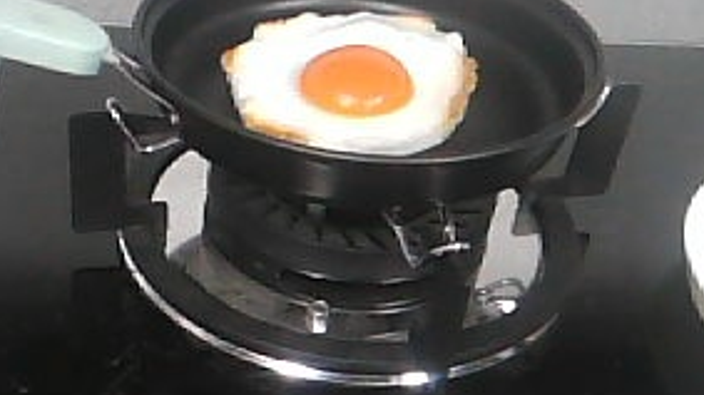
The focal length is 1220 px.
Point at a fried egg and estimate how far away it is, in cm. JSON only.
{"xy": [339, 83], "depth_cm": 42.9}
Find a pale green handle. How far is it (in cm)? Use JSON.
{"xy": [6, 26], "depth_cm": 37.8}
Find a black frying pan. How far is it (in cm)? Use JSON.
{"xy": [538, 50], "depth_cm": 45.7}
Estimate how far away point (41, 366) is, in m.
0.426
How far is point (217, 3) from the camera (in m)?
0.477
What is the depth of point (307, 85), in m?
0.431
